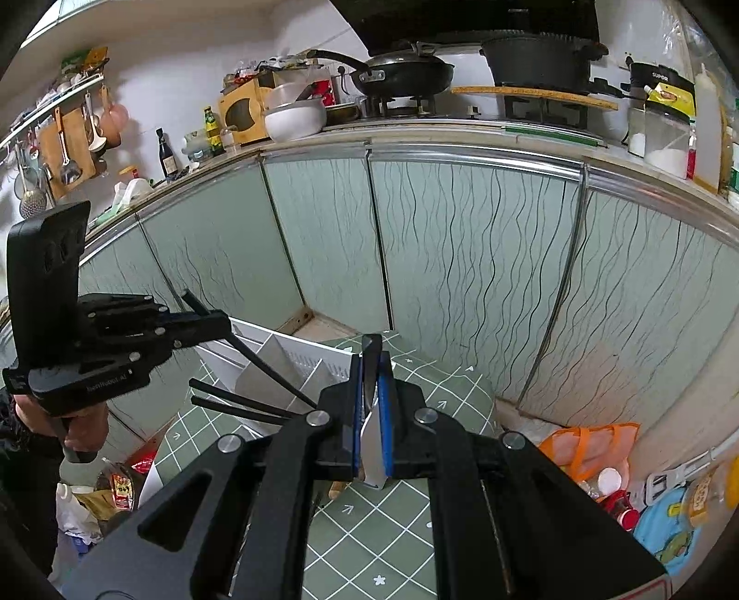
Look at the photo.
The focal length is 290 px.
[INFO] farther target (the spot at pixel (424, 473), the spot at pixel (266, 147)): The spot at pixel (266, 147).
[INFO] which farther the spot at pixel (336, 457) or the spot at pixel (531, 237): The spot at pixel (531, 237).
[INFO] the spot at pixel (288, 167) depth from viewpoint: 772 mm.
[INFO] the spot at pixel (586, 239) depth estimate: 369 mm.
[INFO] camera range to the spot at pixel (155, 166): 936 mm.
